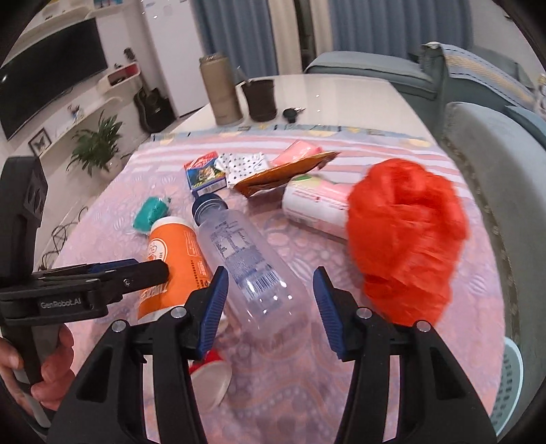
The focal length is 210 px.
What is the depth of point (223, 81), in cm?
38.1
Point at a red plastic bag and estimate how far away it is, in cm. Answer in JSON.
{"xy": [406, 224], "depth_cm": 10.8}
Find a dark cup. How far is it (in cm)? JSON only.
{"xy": [258, 91], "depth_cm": 39.4}
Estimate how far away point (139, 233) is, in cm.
26.2
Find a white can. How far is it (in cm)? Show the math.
Location: (315, 202)
Opposite edges: (312, 227), (323, 179)
Size in pixels = √((323 - 312)² + (227 - 179)²) = 49 px
True size ≈ 4.7 cm
Depth = focal length × true size / size in pixels = 210 × 4.7 / 49 = 20.1 cm
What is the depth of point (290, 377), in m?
0.129
